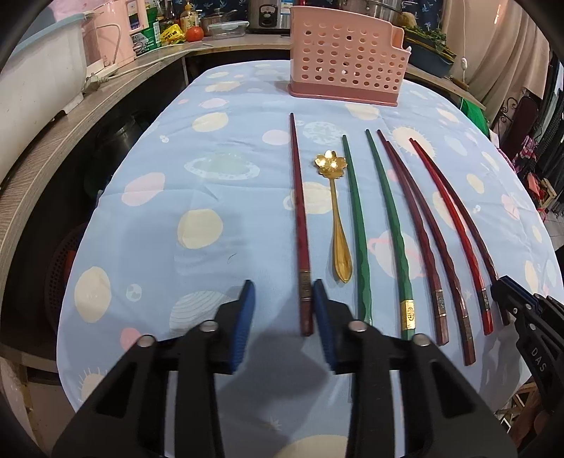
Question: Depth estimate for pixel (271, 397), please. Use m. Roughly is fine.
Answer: 0.09 meters

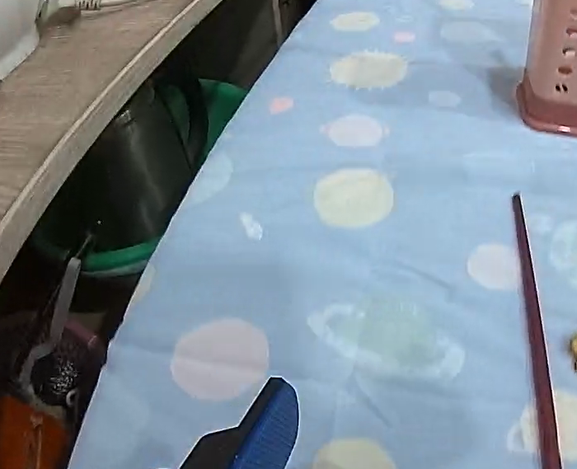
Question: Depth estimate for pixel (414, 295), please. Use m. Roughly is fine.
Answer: 0.24 meters

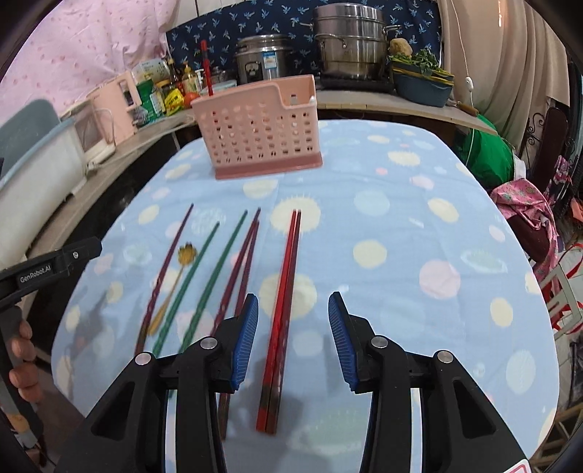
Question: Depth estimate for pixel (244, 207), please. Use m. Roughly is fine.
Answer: 0.30 meters

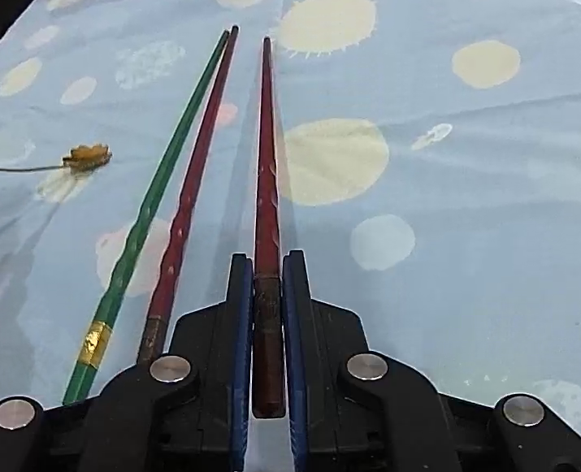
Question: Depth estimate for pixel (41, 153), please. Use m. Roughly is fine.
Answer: 0.29 meters

